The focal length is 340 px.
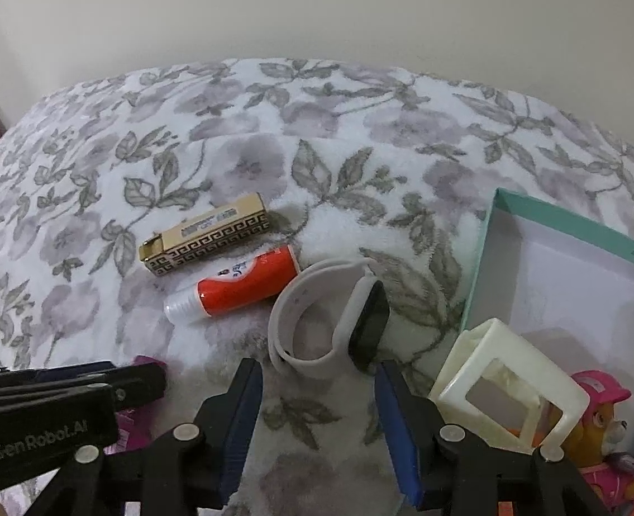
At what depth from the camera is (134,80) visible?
0.41 metres

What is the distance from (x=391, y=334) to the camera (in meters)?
0.16

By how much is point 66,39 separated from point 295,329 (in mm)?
728

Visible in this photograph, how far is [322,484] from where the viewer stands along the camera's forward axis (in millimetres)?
125

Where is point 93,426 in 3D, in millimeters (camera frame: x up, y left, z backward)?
(-48, 66, -76)

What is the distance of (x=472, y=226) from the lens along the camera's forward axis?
0.19 m

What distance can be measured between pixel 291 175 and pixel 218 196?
52 millimetres

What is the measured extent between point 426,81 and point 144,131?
0.28m

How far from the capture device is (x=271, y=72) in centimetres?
32.8

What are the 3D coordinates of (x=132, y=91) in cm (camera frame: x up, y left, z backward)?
(22.9, 24.8, -38.0)

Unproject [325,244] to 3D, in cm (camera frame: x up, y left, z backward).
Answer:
(0.8, -0.5, -19.4)

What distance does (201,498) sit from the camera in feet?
0.19

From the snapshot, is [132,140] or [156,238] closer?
[156,238]

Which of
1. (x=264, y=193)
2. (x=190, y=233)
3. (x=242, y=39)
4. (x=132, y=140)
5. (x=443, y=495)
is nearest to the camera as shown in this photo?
(x=443, y=495)

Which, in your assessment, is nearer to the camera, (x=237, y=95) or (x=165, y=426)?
(x=165, y=426)

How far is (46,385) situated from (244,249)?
0.14 metres

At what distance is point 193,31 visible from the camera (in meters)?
0.38

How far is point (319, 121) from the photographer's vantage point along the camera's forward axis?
0.860ft

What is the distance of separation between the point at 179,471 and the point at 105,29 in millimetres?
648

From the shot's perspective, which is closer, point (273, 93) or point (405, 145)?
point (405, 145)

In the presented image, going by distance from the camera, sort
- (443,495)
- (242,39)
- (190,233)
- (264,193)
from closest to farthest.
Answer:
(443,495) → (190,233) → (264,193) → (242,39)

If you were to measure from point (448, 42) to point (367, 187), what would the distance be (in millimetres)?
211

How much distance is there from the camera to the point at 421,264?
0.18 metres
